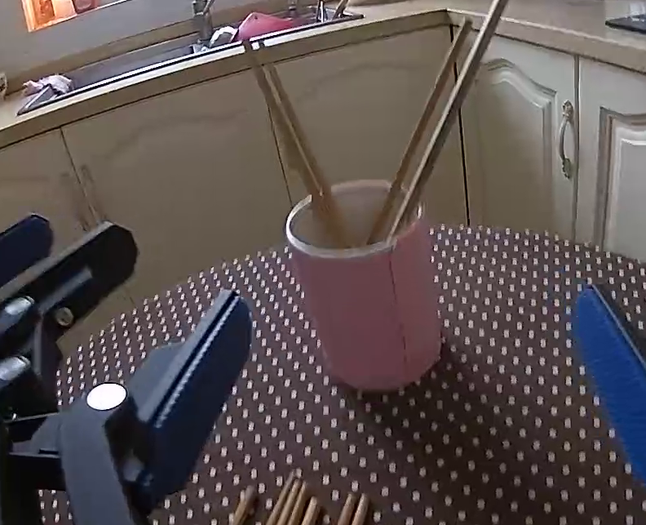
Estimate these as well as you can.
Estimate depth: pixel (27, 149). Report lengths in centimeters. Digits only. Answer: 89.2
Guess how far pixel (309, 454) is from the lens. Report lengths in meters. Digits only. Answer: 0.297
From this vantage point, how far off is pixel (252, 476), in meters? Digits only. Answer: 0.290
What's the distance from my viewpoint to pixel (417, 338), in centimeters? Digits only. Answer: 30.5
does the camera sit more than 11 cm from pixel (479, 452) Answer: Yep
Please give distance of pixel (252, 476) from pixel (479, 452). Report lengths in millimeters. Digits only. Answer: 135
